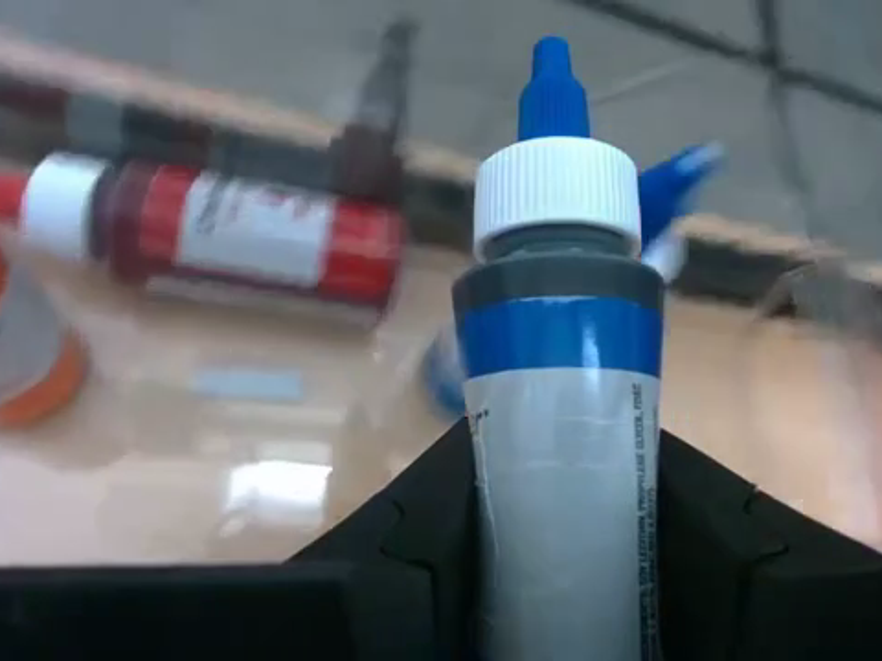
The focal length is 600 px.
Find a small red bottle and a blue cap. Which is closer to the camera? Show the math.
Small red bottle: at (210, 237), depth ≈ 16.1 cm
Blue cap: at (554, 101), depth ≈ 9.5 cm
Depths: 9.5 < 16.1
Closer to the camera: blue cap
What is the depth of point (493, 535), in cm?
8.0
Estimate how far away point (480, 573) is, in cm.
8.2
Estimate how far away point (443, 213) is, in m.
0.220
